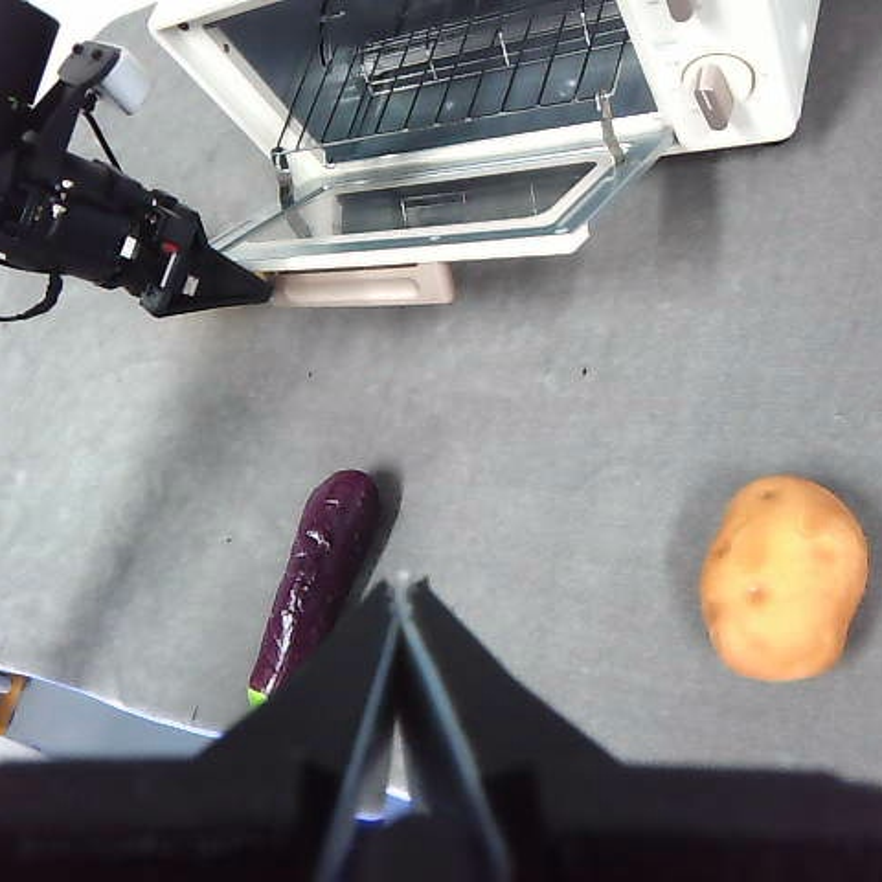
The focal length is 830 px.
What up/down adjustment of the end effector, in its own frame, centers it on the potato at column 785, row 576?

Down: 10.7 cm

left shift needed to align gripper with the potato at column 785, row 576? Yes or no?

No

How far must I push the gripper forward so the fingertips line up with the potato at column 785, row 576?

About 18.7 cm

